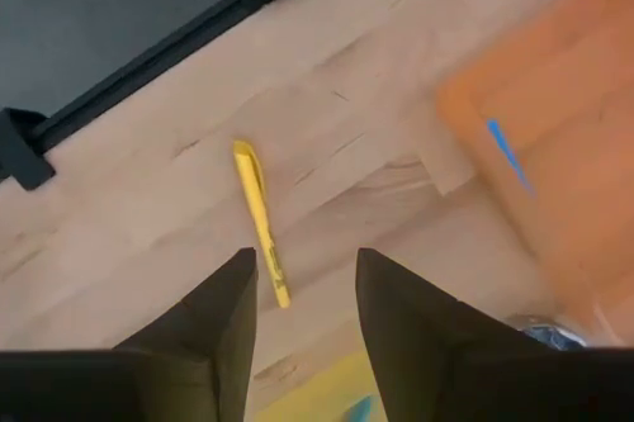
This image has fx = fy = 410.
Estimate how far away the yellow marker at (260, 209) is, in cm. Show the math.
Real size ≈ 13.7 cm
Endpoints: (240, 140), (290, 305)
Size in pixels = √((290 - 240)² + (305 - 140)²) = 172 px
Distance = focal length × real size / size in pixels = 410 × 13.7 / 172 = 32.7 cm
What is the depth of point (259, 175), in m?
0.315
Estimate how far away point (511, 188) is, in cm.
32.2
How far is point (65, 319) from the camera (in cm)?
33.4
